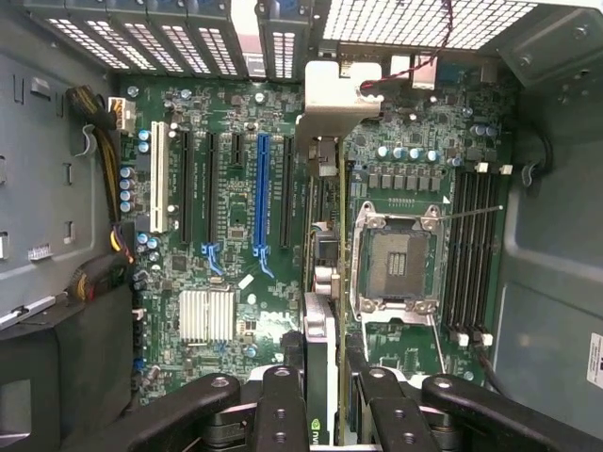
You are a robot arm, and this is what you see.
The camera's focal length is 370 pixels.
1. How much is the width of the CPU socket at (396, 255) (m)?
~0.076 metres
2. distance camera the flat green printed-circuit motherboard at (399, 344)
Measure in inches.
~12.7 inches
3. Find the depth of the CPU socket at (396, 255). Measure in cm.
~31.2 centimetres
